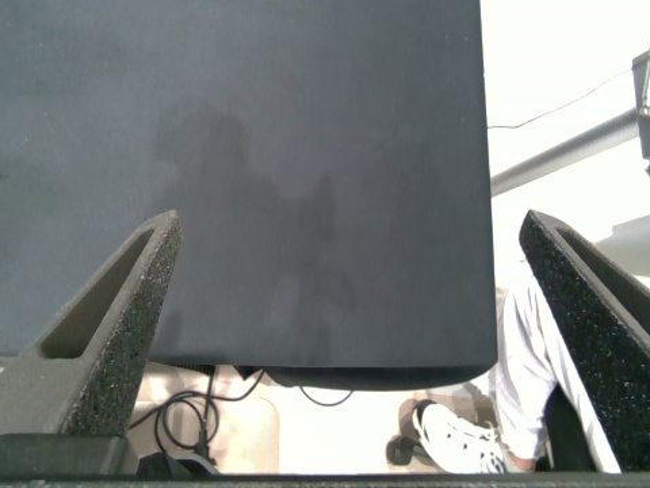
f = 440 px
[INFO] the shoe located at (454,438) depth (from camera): 1.01m
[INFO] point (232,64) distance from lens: 0.33m
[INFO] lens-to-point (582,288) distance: 0.10m
